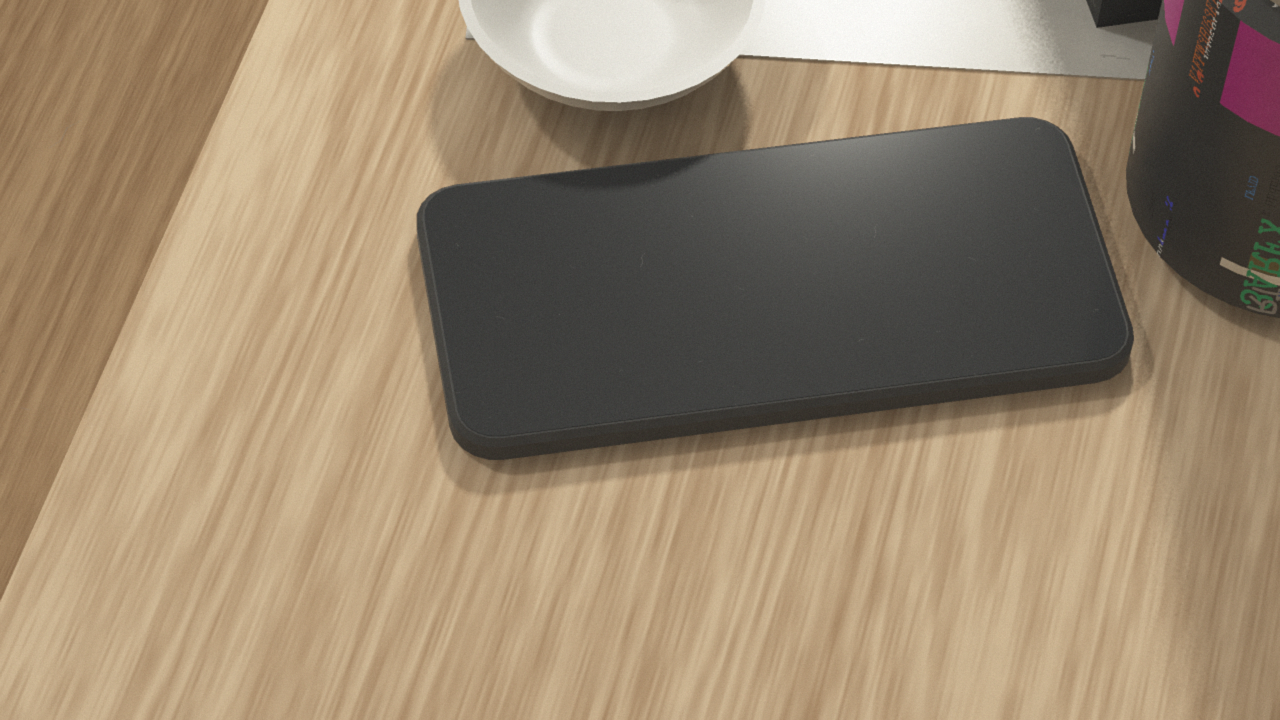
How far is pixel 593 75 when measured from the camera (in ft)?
2.67

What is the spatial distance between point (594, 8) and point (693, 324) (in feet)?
0.34

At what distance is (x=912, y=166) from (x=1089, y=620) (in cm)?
12.7

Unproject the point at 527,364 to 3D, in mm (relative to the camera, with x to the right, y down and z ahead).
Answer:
(-26, 1, 755)

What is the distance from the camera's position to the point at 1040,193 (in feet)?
2.59

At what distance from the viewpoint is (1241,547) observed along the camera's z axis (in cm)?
74.0

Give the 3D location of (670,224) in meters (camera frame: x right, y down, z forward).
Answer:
(0.007, -0.032, 0.780)

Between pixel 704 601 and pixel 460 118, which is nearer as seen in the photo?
pixel 704 601

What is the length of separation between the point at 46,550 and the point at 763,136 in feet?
0.67

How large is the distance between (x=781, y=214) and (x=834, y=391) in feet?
0.17

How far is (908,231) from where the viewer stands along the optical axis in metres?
0.78

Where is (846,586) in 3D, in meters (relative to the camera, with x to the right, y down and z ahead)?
(0.046, 0.050, 0.731)

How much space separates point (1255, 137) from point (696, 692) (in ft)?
0.57

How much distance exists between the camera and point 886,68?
2.697 feet

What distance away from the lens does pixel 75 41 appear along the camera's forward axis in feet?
5.89

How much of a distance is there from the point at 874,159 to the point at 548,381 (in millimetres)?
102

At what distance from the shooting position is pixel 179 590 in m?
0.73

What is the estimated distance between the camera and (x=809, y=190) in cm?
78.8

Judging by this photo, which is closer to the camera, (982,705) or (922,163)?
(982,705)

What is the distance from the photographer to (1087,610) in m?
0.73
